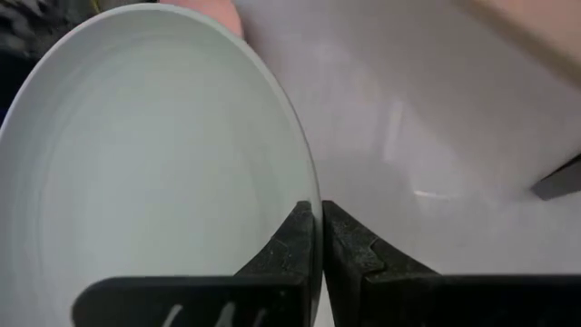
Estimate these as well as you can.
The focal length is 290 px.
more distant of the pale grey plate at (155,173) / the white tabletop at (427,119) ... The white tabletop
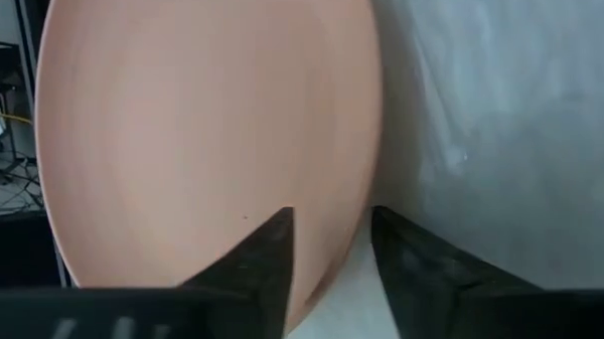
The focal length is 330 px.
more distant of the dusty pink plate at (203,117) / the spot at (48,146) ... The spot at (48,146)
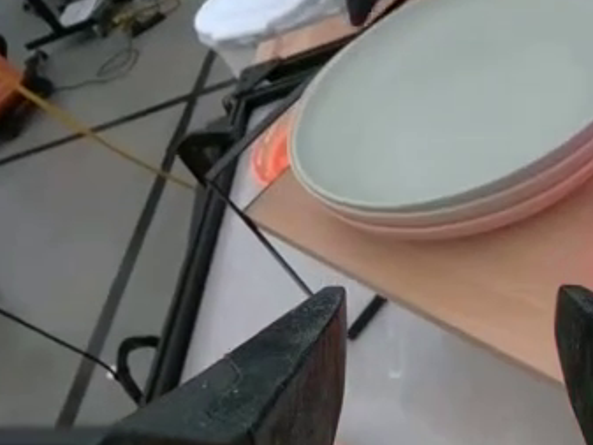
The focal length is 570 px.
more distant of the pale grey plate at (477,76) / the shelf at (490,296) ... The pale grey plate
